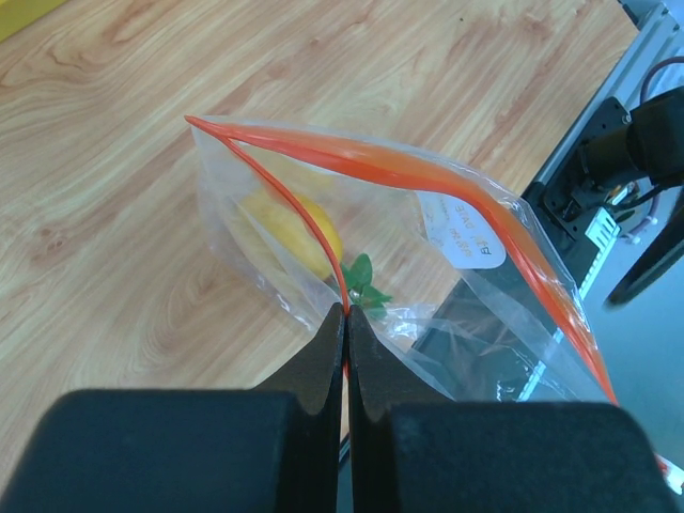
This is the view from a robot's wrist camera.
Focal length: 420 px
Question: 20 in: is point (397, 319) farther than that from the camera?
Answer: no

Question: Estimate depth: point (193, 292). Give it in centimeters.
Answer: 32.4 cm from the camera.

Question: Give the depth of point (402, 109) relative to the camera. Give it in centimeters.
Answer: Estimated at 41.3 cm.

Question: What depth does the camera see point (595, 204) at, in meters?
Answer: It's 0.488 m away.

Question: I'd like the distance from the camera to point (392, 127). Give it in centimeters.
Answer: Maybe 40.7 cm.

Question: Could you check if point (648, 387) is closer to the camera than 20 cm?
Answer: no

